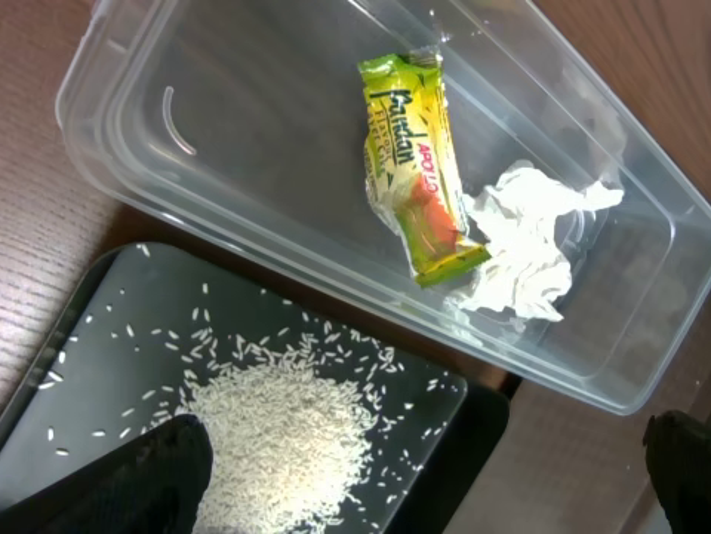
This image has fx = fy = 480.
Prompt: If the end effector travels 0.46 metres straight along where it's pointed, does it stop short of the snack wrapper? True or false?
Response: False

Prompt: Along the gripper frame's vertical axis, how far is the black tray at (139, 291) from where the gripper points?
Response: Down: 0.042 metres

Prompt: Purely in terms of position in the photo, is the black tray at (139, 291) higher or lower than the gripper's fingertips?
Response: Higher

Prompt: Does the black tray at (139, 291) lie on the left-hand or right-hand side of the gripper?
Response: Left

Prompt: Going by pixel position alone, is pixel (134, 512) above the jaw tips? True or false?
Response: False

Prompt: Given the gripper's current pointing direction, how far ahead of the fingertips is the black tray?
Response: ~0.137 metres

